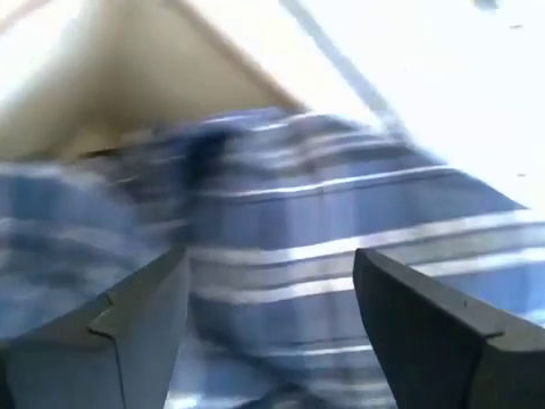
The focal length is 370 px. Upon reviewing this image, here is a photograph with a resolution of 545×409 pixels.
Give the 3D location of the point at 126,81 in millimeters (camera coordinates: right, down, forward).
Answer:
(-99, -84, 241)

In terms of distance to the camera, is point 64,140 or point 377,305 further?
point 64,140

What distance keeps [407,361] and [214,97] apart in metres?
0.195

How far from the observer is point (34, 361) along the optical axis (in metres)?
0.034

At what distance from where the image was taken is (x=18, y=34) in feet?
0.474

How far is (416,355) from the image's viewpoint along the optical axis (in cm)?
7.9

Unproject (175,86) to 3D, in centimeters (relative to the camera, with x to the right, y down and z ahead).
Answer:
(-6.3, -7.6, 23.4)

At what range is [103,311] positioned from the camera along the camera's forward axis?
6.3 centimetres

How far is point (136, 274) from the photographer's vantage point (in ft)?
0.264

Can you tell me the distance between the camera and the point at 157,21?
0.654 feet

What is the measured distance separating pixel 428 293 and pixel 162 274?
57 millimetres

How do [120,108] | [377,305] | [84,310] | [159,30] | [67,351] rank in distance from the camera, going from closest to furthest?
[67,351] → [84,310] → [377,305] → [159,30] → [120,108]

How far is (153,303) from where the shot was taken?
6.9 centimetres

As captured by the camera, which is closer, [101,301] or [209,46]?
[101,301]

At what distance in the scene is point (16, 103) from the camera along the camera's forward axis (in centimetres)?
17.6

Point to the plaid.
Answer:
(334, 216)

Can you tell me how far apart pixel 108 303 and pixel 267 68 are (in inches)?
7.08
